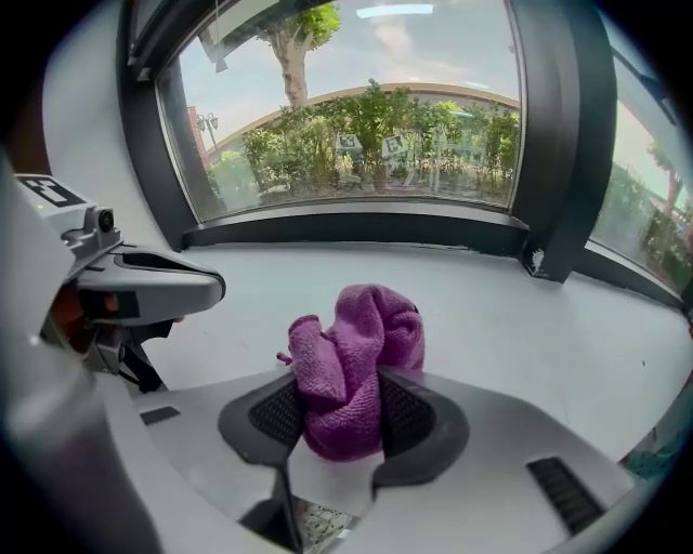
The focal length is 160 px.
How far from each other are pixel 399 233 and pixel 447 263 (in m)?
0.078

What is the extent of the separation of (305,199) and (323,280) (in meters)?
0.221

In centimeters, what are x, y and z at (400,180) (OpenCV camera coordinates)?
(9.3, -17.7, 24.7)

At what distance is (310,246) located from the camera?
10.32 inches

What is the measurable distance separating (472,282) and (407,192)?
0.188 metres

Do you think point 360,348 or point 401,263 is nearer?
point 360,348

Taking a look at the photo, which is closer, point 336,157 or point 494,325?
point 494,325

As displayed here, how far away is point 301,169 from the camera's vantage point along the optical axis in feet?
0.945

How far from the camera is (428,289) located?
164mm

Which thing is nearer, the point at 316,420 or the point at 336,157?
the point at 316,420

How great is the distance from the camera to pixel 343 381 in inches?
2.92

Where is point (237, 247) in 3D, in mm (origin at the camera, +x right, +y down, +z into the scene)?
(-241, -78, 318)

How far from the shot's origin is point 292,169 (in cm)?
29.2

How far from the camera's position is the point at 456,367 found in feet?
0.348

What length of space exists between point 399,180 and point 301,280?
234 mm

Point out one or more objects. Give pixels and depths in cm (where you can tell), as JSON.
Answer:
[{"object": "dark vertical mullion", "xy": [558, 142]}, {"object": "bunched purple cloth", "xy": [354, 365], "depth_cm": 7.8}]

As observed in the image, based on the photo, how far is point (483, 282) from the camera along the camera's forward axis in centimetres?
15.5

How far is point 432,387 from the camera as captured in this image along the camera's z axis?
0.056 metres
